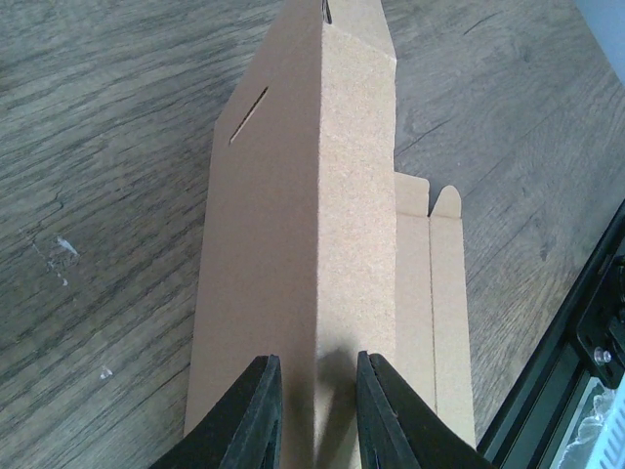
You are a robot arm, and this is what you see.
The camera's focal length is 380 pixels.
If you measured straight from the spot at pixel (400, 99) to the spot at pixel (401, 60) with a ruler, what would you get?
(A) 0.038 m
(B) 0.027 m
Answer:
A
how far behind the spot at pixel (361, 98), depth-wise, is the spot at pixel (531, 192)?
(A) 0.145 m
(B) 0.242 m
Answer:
B
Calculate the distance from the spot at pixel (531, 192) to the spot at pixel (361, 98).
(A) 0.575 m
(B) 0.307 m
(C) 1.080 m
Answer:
B
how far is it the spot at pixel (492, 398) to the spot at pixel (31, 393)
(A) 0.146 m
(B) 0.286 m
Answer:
B
